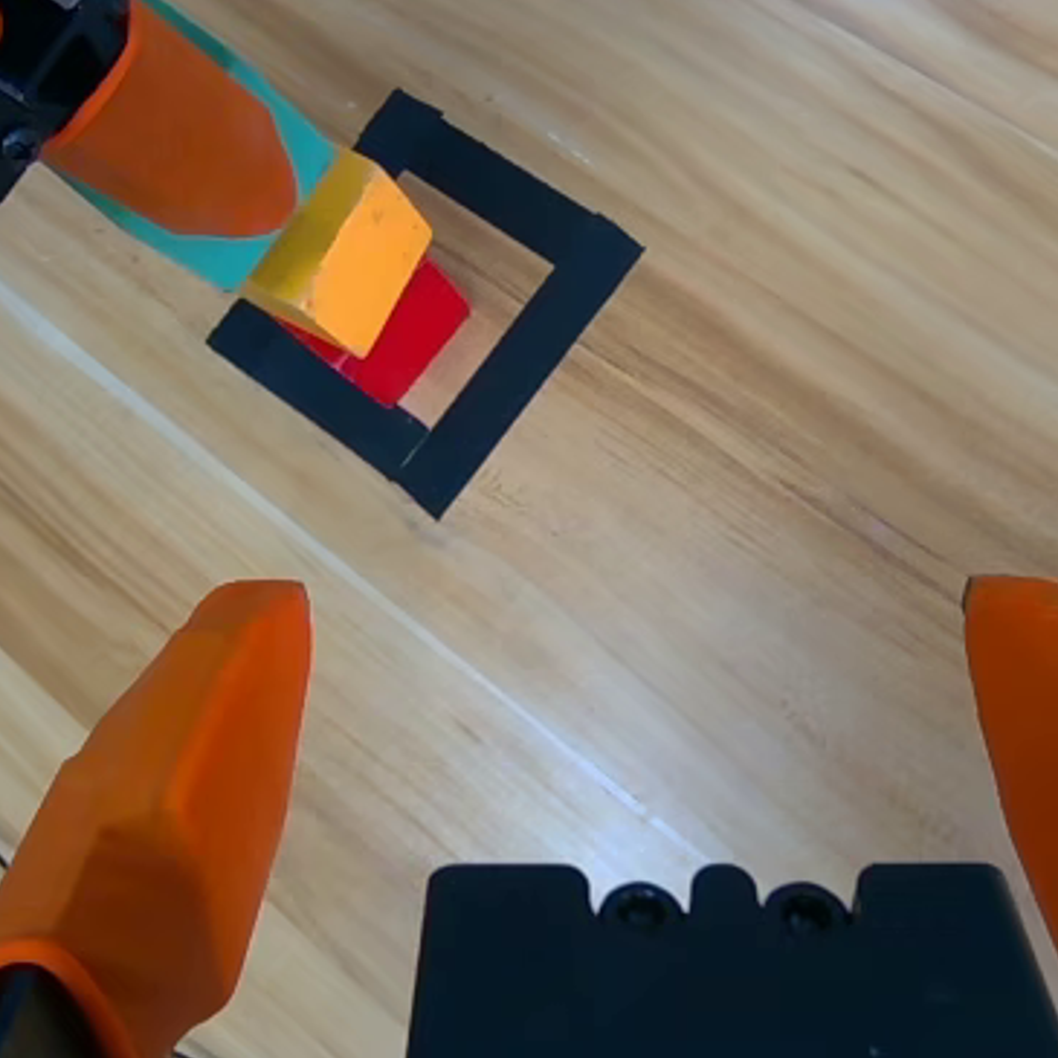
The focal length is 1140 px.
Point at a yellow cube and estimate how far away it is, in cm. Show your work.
Location: (334, 276)
Edge pixels: (302, 326), (388, 179)
Size in the image = √((388 − 302)² + (326 − 179)²) = 170 px
Real size ≈ 4.2 cm
Distance from the camera = focal length × real size ÷ size in the image = 1140 × 4.2 ÷ 170 = 28.2 cm
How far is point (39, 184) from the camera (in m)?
0.390
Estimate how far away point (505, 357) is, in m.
0.344
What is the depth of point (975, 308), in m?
0.317
